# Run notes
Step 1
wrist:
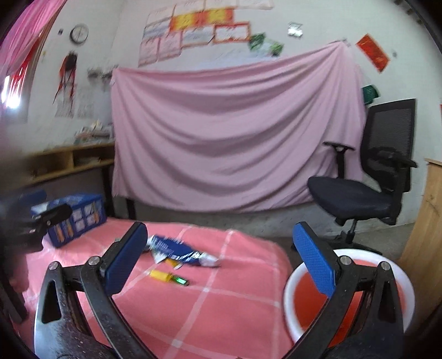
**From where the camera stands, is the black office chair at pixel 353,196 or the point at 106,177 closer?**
black office chair at pixel 353,196

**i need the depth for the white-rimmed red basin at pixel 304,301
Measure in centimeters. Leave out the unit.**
20.3

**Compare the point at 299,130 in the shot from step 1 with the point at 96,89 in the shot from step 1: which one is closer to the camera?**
point at 299,130 in the shot from step 1

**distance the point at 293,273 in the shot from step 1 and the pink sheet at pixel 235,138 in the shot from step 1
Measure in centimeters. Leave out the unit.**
87.3

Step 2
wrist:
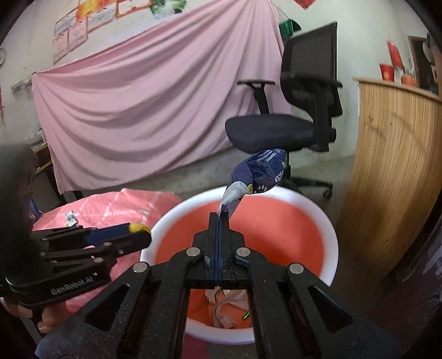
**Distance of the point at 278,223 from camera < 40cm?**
yes

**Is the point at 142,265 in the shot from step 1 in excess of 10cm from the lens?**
yes

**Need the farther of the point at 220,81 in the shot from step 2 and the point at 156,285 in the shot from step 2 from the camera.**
point at 220,81 in the shot from step 2

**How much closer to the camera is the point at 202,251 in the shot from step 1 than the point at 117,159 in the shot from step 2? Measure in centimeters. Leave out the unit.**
70.0

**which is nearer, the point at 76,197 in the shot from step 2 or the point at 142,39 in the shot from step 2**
point at 142,39 in the shot from step 2

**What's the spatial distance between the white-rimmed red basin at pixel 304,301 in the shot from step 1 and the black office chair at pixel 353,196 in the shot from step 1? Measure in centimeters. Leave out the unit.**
54.6

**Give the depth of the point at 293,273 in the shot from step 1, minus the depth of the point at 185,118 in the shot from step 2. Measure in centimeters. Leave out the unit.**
-74.2

